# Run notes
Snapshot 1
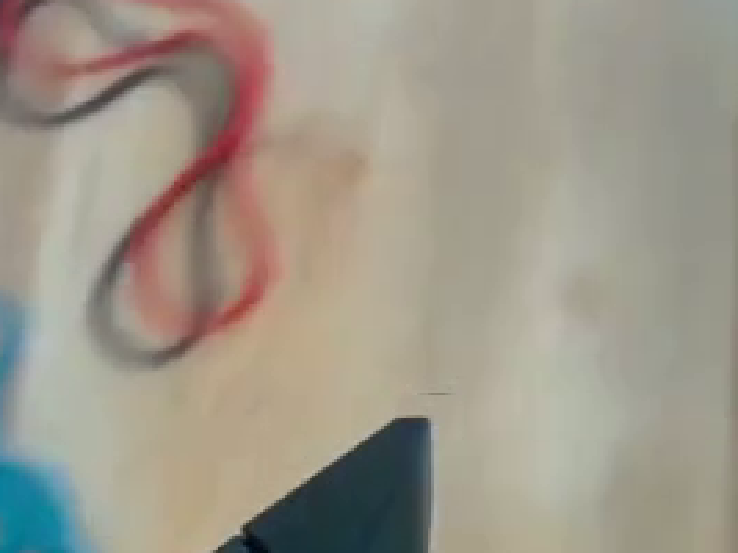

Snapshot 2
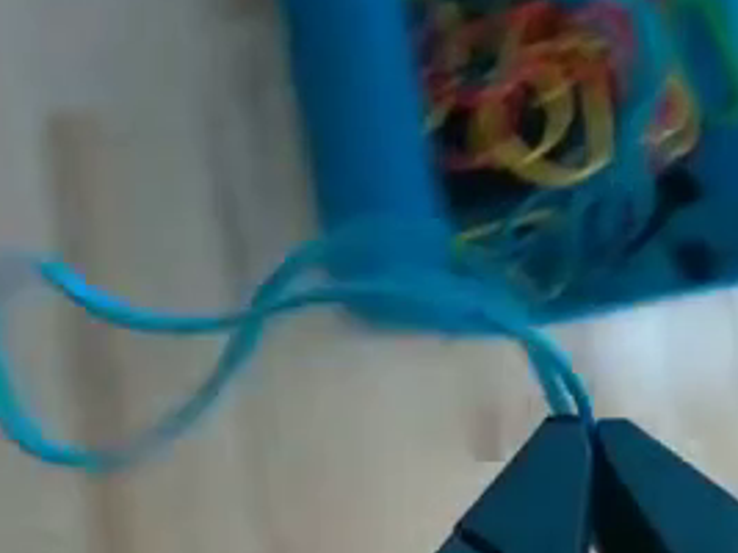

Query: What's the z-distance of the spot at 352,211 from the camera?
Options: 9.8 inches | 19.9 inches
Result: 9.8 inches
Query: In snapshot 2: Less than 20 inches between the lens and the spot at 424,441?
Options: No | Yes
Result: Yes
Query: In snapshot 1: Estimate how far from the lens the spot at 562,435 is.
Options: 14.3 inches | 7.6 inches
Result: 7.6 inches
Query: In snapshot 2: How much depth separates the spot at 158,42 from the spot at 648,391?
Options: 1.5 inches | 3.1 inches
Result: 3.1 inches
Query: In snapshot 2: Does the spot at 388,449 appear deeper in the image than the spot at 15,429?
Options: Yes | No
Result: Yes
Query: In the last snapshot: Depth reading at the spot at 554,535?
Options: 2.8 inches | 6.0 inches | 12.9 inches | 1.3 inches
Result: 2.8 inches
